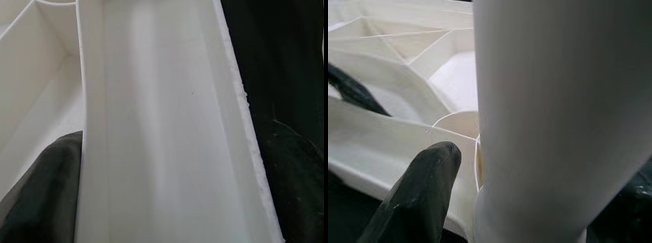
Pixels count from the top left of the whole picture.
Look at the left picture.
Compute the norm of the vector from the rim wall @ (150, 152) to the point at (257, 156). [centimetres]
About 4.9 centimetres.
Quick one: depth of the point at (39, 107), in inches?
The point at (39, 107) sits about 5.3 inches away.
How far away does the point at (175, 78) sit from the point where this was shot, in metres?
Approximately 0.125 metres.
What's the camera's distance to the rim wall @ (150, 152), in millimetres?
I'd estimate 109 millimetres.
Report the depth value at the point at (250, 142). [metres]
0.070 metres from the camera.
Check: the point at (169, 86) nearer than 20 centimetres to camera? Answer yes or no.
Yes
